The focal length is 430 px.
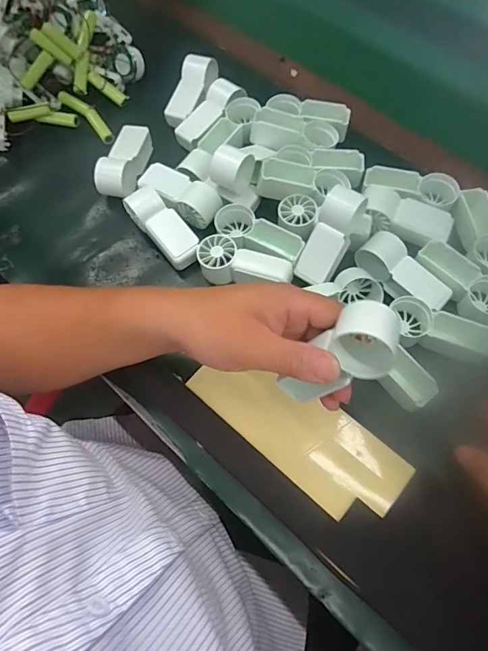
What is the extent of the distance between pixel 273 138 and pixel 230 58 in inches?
6.12

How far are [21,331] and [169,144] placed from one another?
0.955ft

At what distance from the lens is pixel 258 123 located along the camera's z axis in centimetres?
46.2

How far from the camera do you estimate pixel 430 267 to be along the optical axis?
403 mm

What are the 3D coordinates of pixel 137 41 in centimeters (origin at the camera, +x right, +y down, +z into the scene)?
(-13.2, -35.2, 53.4)

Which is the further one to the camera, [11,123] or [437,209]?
[11,123]

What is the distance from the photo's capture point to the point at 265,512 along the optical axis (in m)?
0.354

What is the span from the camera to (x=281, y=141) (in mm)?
464

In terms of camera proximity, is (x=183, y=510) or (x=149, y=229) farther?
(x=149, y=229)

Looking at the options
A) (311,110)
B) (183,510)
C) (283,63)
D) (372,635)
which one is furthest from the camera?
(283,63)

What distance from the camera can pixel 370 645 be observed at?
0.314 meters

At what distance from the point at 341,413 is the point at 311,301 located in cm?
13.6

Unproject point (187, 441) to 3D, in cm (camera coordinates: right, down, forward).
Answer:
(-5.0, 10.3, 38.1)

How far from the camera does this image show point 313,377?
0.259m

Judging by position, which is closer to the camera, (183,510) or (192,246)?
(183,510)

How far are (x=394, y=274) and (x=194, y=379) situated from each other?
0.690 feet

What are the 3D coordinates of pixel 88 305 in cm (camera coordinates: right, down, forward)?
(-11.7, -1.5, 32.6)

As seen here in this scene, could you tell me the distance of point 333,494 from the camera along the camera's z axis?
0.353 metres

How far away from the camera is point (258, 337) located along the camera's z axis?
0.275 meters

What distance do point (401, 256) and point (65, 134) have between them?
0.422m

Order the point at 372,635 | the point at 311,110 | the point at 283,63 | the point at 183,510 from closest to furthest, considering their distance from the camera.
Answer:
the point at 372,635 → the point at 183,510 → the point at 311,110 → the point at 283,63

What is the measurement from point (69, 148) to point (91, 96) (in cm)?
7.3

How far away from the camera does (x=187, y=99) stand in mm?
509
